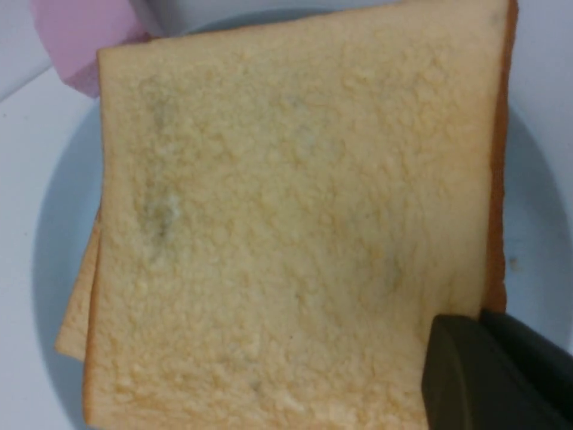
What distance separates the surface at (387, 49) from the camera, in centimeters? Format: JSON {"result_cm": 14.6}
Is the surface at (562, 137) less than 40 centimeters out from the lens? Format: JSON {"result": true}
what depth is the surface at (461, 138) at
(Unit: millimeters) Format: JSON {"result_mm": 135}
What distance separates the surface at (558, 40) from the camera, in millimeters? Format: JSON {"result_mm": 197}
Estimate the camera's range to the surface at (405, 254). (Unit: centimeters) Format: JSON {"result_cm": 13.3}
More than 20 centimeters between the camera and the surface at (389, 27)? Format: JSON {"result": false}
